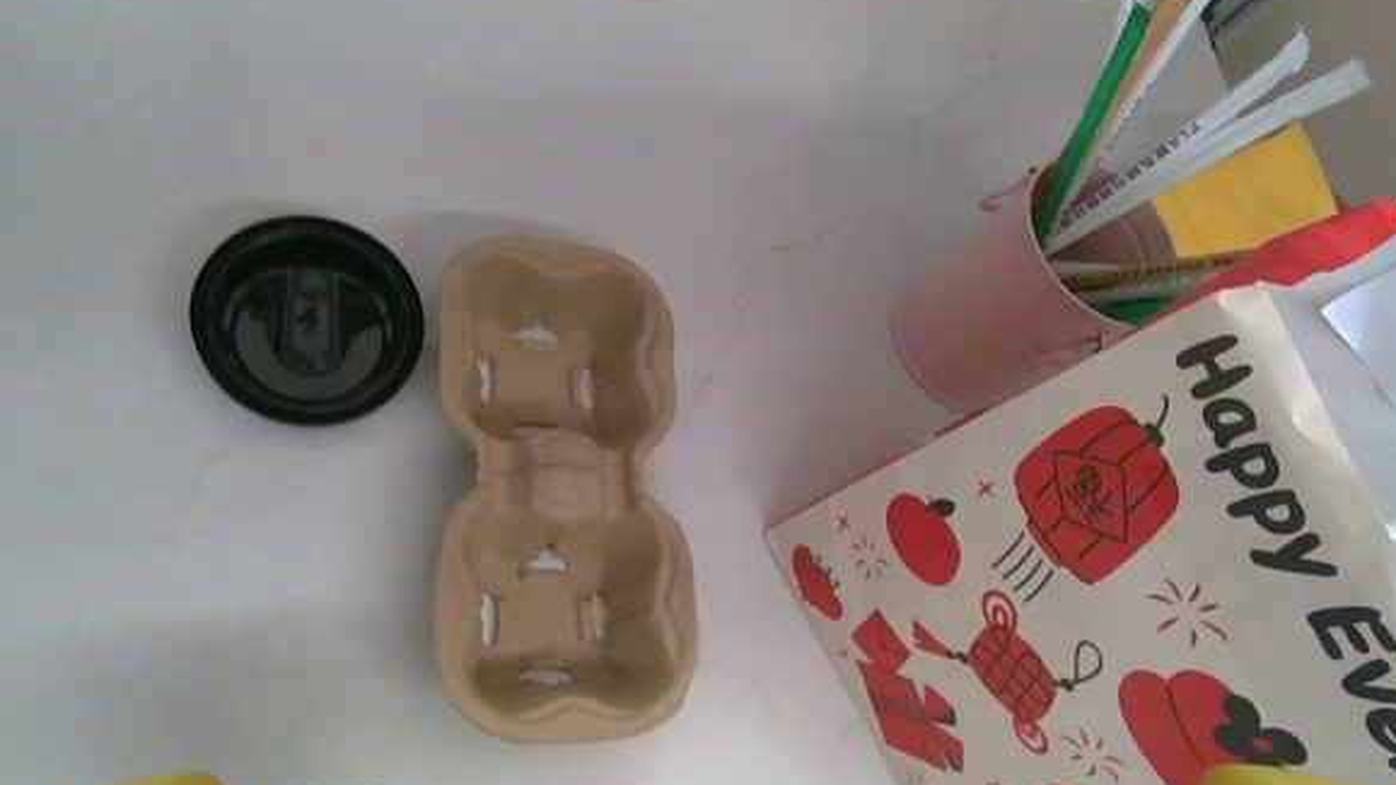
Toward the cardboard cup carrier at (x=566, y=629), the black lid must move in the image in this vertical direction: down.
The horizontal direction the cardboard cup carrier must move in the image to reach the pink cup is right.
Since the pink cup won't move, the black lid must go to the right in the image to meet it.
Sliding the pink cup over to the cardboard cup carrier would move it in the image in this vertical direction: down.
